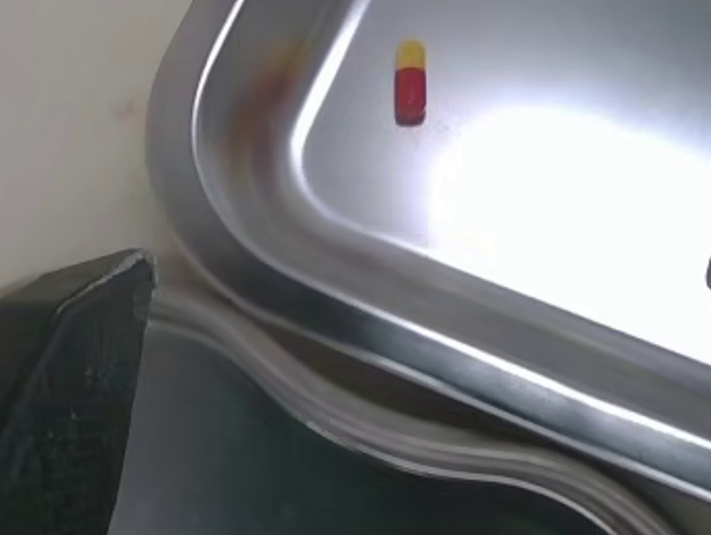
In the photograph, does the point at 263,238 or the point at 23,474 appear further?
the point at 263,238

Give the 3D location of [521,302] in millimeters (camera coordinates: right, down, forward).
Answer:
(37, 7, 180)

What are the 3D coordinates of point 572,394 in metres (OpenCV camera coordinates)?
(0.040, 0.023, 0.149)

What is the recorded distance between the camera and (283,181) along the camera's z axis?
0.637 feet

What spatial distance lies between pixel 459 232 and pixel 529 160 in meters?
0.024

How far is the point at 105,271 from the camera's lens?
0.088m

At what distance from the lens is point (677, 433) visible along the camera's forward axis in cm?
14.5

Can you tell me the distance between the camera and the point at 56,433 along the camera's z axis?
0.072 meters

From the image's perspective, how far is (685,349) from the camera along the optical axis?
173 millimetres

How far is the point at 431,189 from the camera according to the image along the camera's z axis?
7.53 inches

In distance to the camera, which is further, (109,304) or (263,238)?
(263,238)

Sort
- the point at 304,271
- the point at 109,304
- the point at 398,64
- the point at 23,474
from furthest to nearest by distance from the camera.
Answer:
the point at 398,64 → the point at 304,271 → the point at 109,304 → the point at 23,474

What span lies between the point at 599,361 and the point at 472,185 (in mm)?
51

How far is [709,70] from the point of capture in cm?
18.9

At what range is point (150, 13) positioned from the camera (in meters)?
0.211

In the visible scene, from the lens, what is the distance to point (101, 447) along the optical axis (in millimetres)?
83

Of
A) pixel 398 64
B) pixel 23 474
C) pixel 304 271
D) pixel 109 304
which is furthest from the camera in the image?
pixel 398 64

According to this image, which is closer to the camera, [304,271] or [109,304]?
[109,304]

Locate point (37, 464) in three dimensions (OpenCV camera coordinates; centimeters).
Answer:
(-2.6, 1.6, 6.8)

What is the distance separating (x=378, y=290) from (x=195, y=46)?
0.233 feet

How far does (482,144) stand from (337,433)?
0.080 metres

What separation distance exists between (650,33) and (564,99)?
0.028 metres

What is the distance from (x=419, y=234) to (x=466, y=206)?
1.3 centimetres
